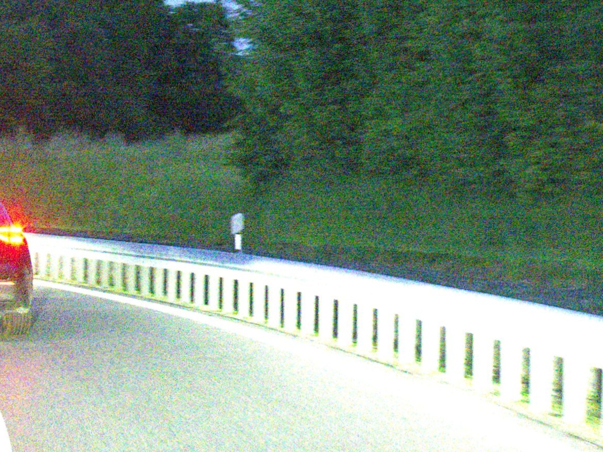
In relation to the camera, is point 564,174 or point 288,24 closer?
point 564,174

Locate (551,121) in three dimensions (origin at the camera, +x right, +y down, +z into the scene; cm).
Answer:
(286, -119, 2048)

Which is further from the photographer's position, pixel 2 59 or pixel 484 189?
pixel 2 59

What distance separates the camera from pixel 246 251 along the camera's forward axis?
24100 millimetres

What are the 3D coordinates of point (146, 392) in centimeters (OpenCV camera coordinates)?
(-119, 127, 1381)

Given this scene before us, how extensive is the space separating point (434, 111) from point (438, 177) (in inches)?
59.7

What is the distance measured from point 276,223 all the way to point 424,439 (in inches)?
590

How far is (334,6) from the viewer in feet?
84.4

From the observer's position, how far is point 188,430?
11.7m

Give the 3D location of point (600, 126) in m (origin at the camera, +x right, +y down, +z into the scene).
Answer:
(3.42, -1.13, 20.50)

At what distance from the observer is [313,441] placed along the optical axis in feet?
36.4

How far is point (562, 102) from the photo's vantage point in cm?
1982

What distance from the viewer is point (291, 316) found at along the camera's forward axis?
2214 cm

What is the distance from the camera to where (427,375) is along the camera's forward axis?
14.7 m

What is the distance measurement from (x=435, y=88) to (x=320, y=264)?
3918 mm

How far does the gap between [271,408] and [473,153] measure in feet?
30.1

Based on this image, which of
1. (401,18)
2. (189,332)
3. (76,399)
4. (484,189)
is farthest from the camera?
(401,18)

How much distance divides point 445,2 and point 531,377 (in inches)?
372

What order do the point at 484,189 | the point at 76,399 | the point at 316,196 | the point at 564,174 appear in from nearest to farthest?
the point at 76,399
the point at 564,174
the point at 484,189
the point at 316,196

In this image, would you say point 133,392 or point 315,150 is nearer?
point 133,392

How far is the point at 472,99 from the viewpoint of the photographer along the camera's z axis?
70.6 feet

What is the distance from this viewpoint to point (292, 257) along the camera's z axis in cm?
2268

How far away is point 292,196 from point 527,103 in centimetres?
735
